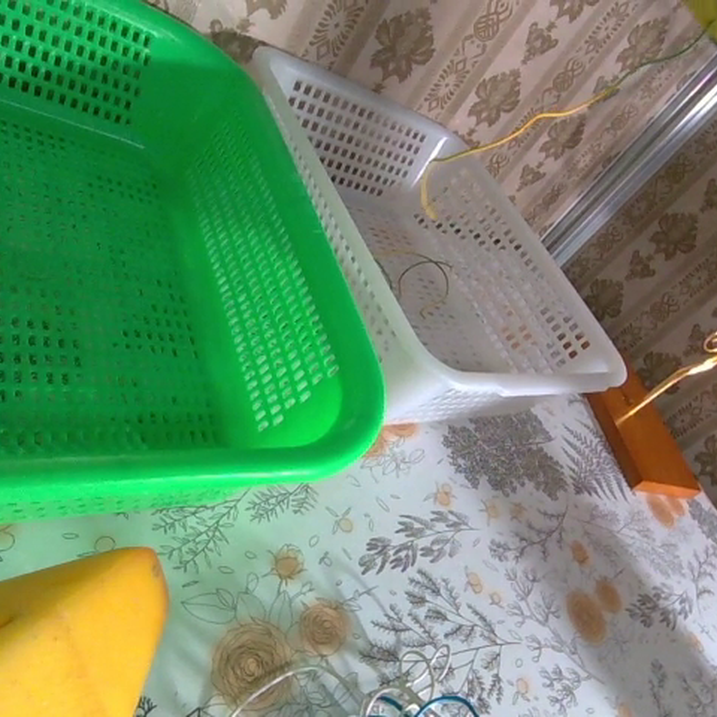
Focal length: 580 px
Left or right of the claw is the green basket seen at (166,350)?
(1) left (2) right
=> 1
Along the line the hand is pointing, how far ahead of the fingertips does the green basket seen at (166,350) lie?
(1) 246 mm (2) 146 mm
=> 1
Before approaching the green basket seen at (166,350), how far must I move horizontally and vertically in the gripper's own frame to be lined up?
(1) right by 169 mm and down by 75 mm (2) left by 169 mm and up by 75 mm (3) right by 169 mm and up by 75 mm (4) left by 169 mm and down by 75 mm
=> 4
